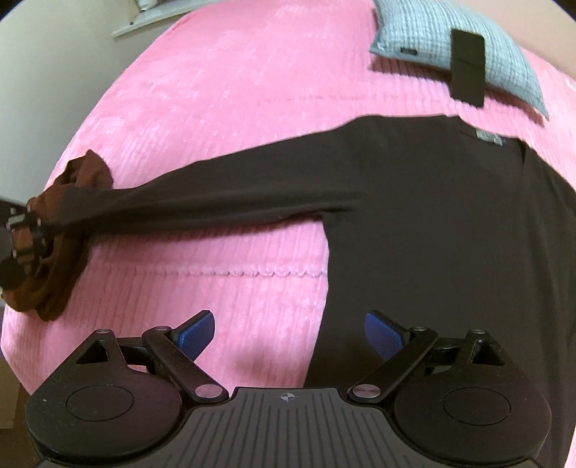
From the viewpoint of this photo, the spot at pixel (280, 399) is 56 mm away.
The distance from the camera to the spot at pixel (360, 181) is 283 mm.
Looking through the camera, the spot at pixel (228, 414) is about 50 mm away.
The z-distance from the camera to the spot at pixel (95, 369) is 58 mm.
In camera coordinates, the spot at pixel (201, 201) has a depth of 284 mm.
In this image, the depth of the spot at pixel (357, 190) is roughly 278 mm.
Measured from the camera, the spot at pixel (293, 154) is 298 mm away.
